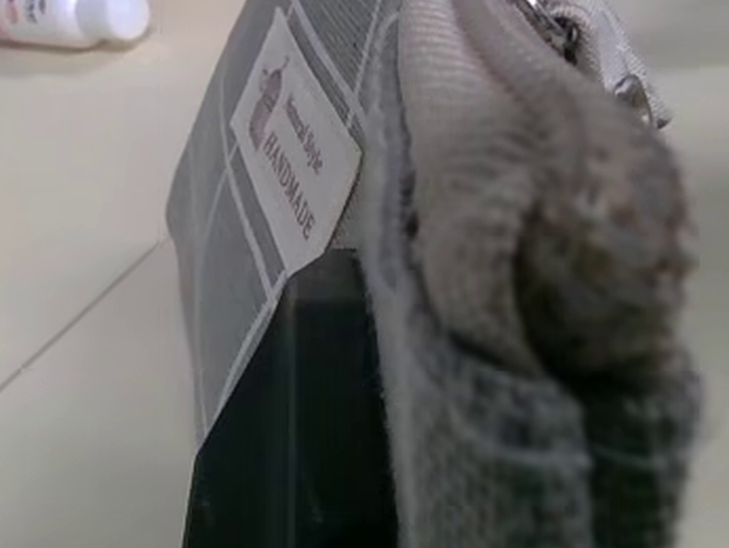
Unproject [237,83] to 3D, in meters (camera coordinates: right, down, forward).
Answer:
(-0.026, -0.039, 0.165)

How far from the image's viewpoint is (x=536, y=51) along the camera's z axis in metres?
0.08

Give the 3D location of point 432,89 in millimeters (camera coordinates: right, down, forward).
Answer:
(6, -17, 77)

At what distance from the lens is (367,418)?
0.218 feet

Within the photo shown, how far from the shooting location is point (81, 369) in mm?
229

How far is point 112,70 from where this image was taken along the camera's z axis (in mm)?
390

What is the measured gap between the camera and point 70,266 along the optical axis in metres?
0.27

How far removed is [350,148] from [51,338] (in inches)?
6.33

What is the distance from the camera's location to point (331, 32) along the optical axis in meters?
0.13

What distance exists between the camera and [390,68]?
8.7cm

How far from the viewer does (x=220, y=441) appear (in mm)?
77

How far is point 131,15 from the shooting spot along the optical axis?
394mm

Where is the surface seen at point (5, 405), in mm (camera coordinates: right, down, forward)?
(-99, 37, 225)

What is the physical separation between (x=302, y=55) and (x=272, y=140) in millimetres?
15
